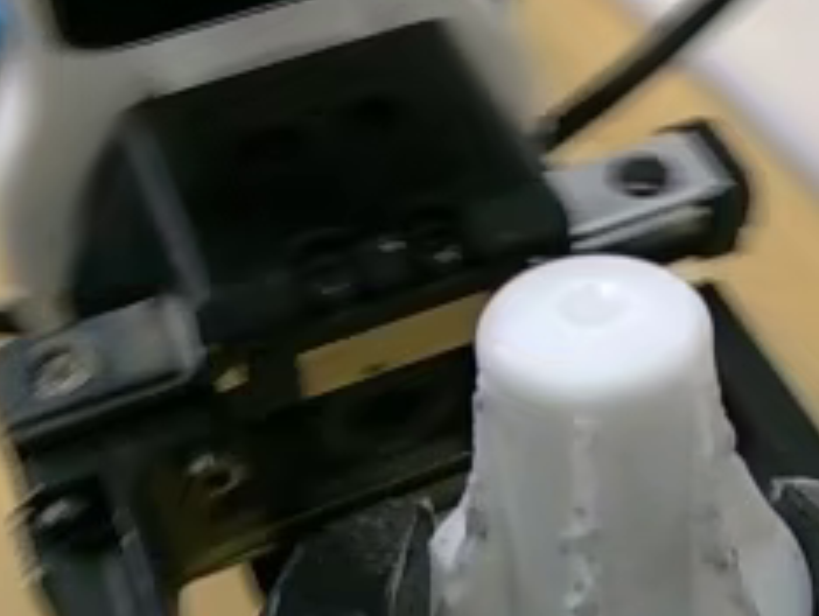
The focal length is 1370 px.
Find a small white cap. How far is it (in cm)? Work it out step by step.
Position in the image: (617, 572)
Edges: (437, 586), (808, 597)
Apparent span = √((808 − 437)² + (597 − 586)²) = 371 px
Actual span ≈ 2.3 cm
Depth = focal length × actual span / apparent span = 1370 × 2.3 / 371 = 8.5 cm
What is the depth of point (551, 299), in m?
0.084
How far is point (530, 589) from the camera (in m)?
0.082
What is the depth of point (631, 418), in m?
0.077
